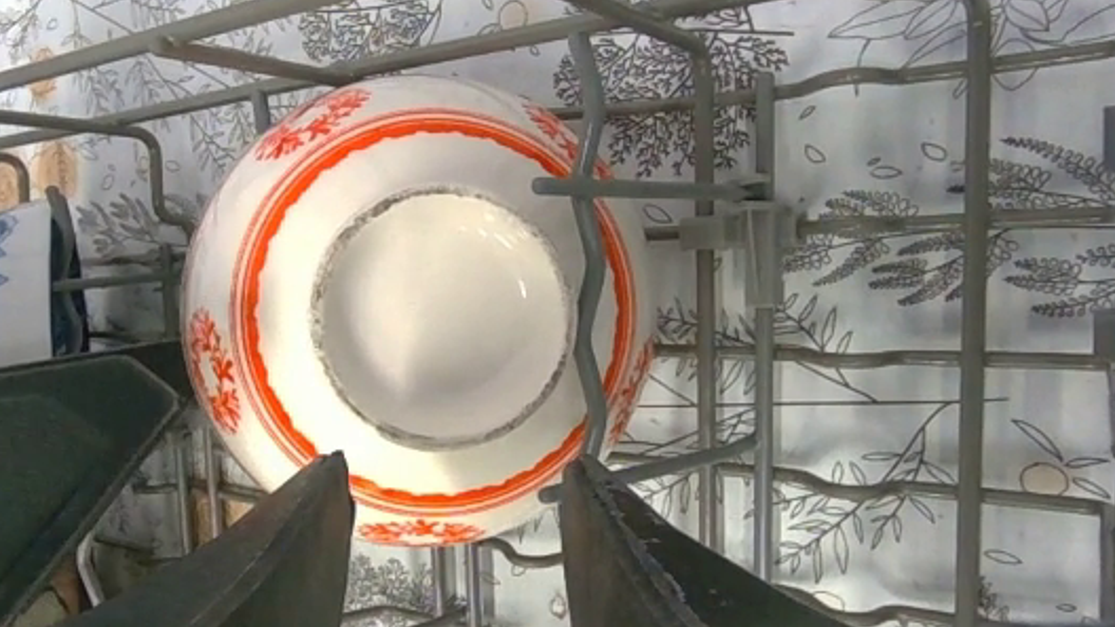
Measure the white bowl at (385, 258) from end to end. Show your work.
Real size ≈ 9.7 cm
Endpoints: (384, 79), (384, 541)
Size in pixels = 541 - 79 = 462 px
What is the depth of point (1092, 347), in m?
0.18
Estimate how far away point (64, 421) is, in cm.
14.9
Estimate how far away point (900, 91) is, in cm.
19.6
